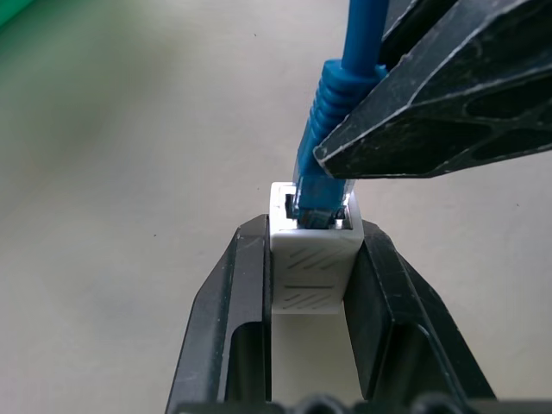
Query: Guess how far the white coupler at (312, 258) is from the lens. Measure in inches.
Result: around 3 inches
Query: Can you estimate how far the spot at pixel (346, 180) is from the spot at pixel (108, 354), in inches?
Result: around 3 inches
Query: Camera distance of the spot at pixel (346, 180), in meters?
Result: around 0.07 meters
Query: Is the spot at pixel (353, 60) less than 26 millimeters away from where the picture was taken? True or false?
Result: false
